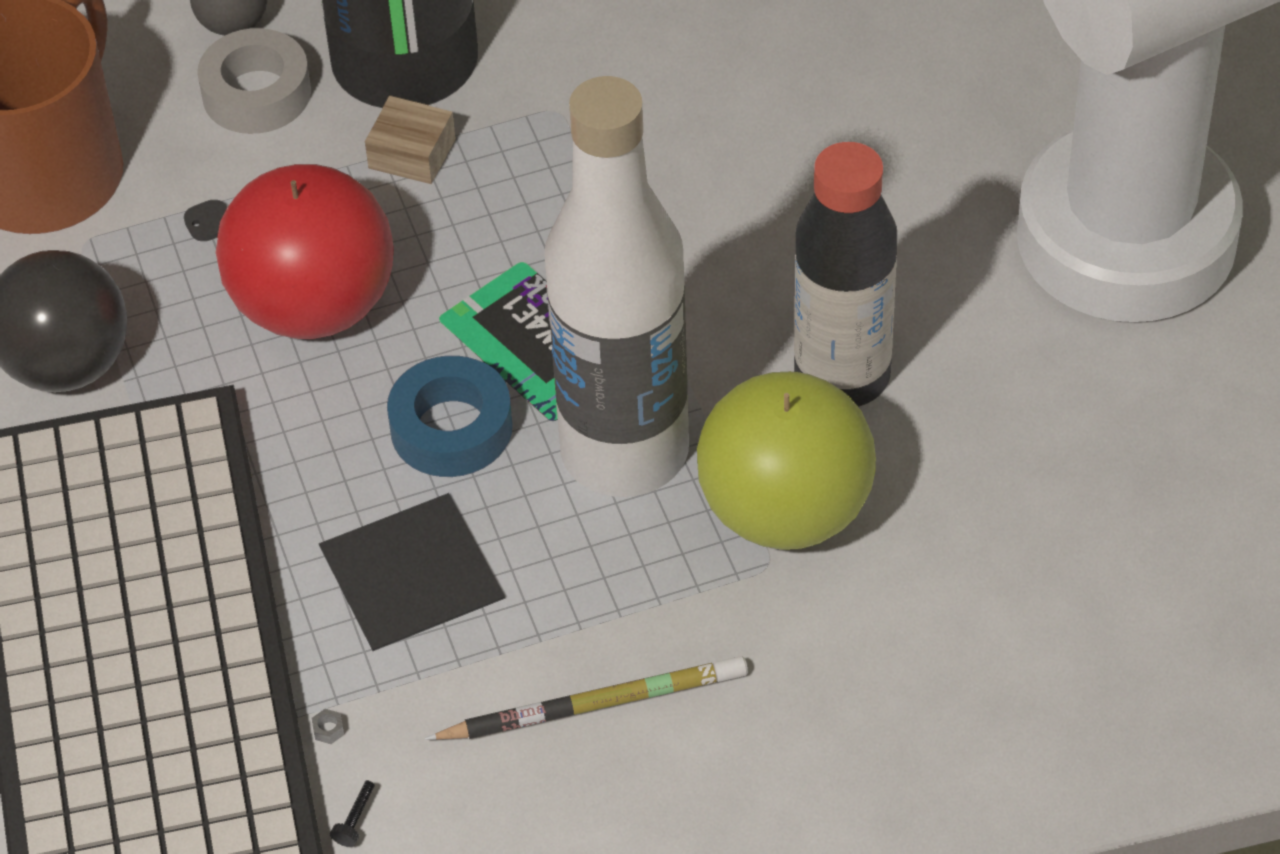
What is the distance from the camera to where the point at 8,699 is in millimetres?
1440

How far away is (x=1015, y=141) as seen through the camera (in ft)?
5.39

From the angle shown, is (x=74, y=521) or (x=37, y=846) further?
(x=74, y=521)

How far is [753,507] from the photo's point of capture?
1.45m

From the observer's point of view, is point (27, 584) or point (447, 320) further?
point (447, 320)

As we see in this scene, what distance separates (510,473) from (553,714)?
0.453 ft

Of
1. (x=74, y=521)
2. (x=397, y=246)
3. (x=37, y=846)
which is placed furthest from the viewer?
(x=397, y=246)

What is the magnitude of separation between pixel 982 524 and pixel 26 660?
43.2cm

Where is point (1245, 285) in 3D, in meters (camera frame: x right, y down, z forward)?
(0.290, -0.068, 1.581)

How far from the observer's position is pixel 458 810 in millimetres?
1416

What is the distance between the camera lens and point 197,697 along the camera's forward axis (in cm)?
143.4

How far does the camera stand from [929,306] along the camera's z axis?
5.180 ft

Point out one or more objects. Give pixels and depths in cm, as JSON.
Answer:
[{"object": "block", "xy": [410, 140], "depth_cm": 162.7}, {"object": "bottle", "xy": [846, 275], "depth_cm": 146.6}]

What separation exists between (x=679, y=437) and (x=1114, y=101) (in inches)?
9.76

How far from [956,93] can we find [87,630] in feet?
1.71

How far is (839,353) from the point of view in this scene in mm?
1510

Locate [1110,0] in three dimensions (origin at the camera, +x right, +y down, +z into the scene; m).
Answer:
(0.201, -0.183, 1.413)

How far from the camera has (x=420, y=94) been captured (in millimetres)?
1661
